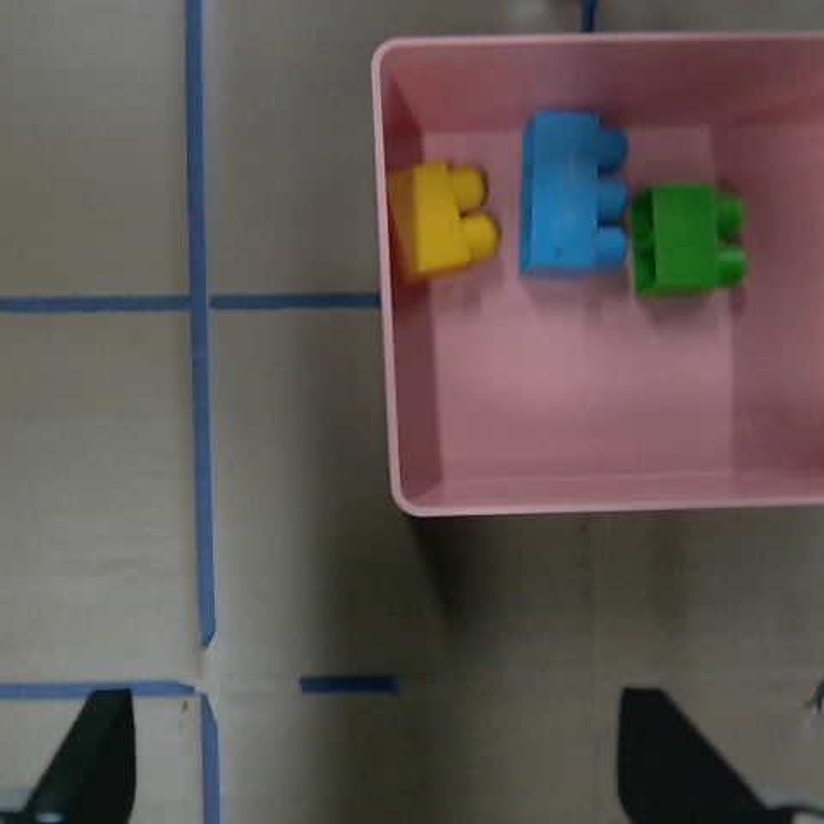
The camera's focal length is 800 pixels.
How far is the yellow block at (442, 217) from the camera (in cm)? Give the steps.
Actual size ≈ 6.4 cm
Endpoints: (429, 163), (455, 269)
Size in pixels = √((455 - 429)² + (269 - 163)²) = 109 px
Depth = focal length × actual size / size in pixels = 800 × 6.4 / 109 = 47.0 cm
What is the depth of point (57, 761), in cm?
12.0
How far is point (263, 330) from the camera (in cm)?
49.2
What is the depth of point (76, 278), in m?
0.491
